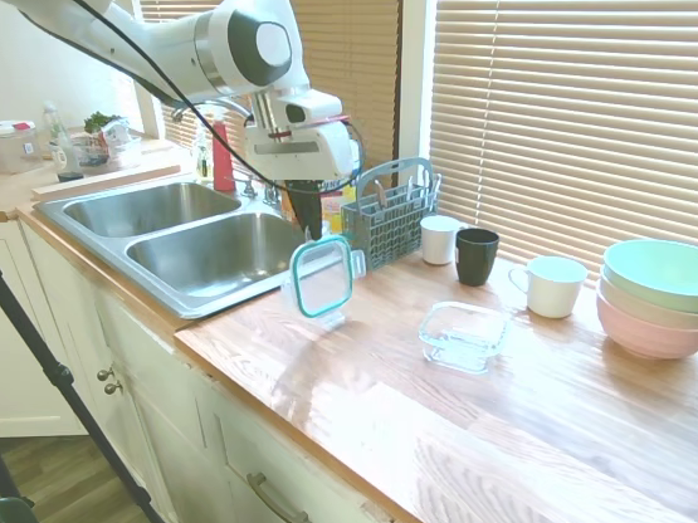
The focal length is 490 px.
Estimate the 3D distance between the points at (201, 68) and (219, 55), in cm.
3.1
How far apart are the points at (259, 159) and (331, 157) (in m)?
0.16
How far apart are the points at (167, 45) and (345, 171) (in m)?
0.26
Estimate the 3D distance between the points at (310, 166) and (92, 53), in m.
0.28
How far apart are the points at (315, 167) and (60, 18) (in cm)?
34.0
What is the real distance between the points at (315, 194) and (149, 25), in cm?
29.1
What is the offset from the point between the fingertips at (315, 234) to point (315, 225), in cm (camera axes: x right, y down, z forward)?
0.2, -1.1, -2.0
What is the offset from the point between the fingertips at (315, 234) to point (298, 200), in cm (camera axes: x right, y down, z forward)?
-2.2, -4.8, -2.9
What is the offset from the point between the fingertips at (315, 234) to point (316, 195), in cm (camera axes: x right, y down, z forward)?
0.7, -5.4, -3.9
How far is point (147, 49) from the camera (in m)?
0.57
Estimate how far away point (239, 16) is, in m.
0.54
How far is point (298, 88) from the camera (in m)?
0.66
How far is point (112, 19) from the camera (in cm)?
51.3
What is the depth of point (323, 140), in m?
0.65
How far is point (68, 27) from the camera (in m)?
0.42
